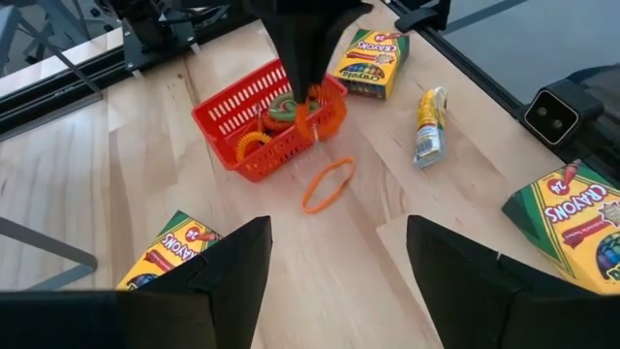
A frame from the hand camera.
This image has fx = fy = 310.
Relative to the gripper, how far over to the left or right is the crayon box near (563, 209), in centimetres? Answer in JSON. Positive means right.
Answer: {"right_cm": 19.6}
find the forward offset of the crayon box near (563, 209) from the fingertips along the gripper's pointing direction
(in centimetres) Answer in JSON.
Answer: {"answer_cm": 13.5}
